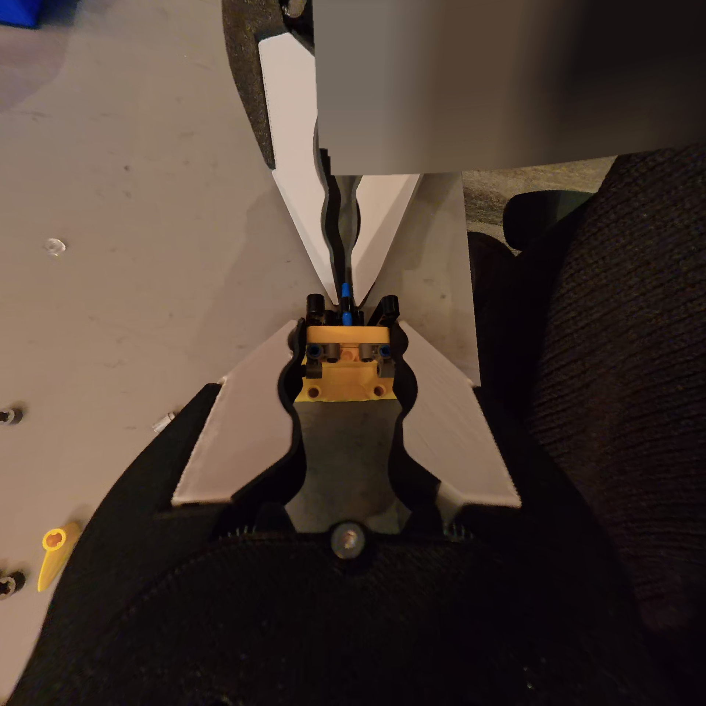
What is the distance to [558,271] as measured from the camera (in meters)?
0.176

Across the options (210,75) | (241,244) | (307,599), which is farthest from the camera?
(210,75)

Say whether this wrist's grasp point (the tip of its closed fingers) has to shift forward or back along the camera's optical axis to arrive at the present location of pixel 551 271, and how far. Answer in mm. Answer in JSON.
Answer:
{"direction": "forward", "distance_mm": 30}

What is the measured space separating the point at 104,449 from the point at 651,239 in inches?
10.20

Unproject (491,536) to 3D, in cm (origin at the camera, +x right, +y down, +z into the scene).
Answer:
(2.6, 3.5, 5.6)

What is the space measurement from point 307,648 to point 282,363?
74 millimetres

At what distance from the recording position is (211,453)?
0.072 metres

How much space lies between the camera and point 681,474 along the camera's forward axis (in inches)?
5.23

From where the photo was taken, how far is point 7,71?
164 mm

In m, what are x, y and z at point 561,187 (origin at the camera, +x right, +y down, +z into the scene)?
(0.903, -0.717, 1.284)

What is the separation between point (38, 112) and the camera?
6.37 inches

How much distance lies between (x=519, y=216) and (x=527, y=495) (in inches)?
14.11

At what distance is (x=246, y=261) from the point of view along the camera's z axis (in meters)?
0.161

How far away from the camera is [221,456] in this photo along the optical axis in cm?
7.1

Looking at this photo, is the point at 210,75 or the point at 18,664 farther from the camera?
the point at 210,75

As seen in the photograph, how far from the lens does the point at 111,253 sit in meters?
0.149

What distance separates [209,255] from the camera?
0.519ft

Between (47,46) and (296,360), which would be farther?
(47,46)

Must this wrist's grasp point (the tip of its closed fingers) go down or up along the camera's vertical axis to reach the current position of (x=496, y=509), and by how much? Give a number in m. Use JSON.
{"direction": "down", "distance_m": 0.047}

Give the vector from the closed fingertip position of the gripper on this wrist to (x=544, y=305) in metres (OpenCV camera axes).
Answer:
(0.115, -0.014, 0.026)

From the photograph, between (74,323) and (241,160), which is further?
(241,160)

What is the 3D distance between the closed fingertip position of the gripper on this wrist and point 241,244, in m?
0.077

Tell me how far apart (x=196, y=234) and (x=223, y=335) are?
0.060 m

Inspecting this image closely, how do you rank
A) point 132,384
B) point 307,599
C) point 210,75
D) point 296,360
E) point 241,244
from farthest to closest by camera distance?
1. point 210,75
2. point 241,244
3. point 132,384
4. point 296,360
5. point 307,599

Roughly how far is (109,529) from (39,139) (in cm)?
21.6

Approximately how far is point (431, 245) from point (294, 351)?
0.401ft

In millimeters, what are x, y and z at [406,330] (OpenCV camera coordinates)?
(22, -10, 123)
